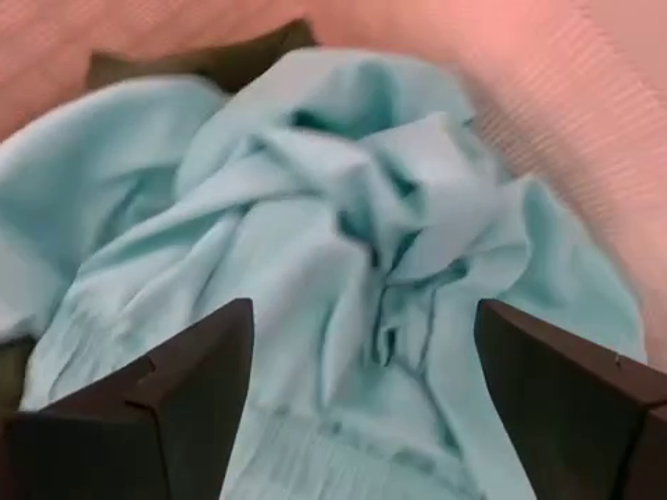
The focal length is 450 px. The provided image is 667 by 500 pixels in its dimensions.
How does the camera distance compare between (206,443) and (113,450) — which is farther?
(206,443)

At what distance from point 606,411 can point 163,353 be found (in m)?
0.07

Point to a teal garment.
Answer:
[339,209]

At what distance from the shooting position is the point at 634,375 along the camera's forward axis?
71 millimetres

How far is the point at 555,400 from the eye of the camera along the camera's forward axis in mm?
79

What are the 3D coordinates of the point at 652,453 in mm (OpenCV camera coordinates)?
(42, 27, 60)

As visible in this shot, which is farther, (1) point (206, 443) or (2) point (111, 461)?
(1) point (206, 443)

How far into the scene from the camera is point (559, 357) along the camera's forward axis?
0.08 metres

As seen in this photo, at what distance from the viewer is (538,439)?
8.4cm

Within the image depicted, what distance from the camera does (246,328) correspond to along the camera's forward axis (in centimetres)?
10.3

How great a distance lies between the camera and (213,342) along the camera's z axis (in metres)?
0.08

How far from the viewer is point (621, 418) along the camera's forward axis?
64 mm

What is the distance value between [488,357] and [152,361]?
0.233 ft

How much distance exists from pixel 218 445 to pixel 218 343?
21 millimetres

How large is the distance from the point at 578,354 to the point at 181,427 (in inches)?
2.62

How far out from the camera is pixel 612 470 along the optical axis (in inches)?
2.61

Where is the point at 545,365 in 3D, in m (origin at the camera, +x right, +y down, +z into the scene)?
(0.038, 0.021, 0.081)
